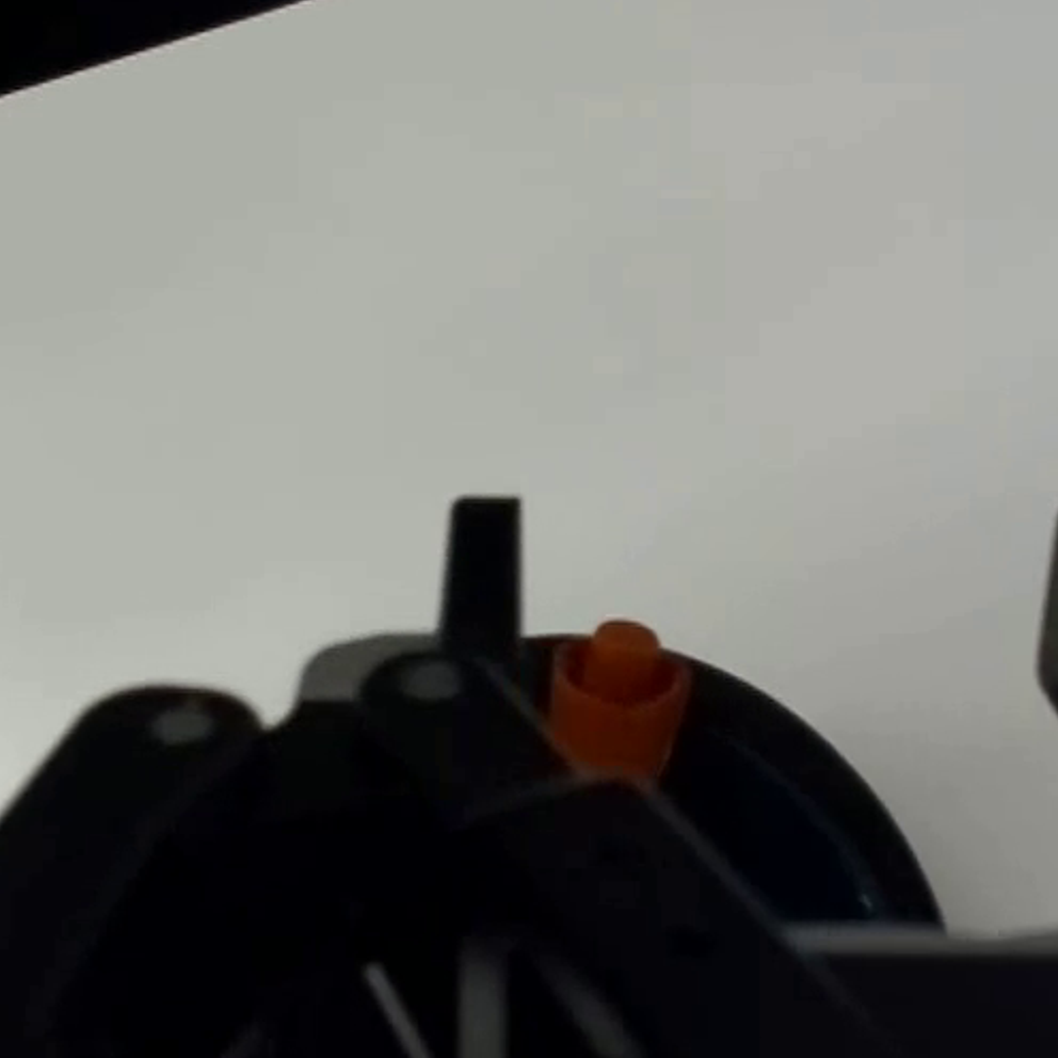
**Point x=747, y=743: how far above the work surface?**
91 millimeters

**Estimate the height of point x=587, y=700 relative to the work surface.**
110 millimeters

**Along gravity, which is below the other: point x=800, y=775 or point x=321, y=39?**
point x=321, y=39

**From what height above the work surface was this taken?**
307 millimeters

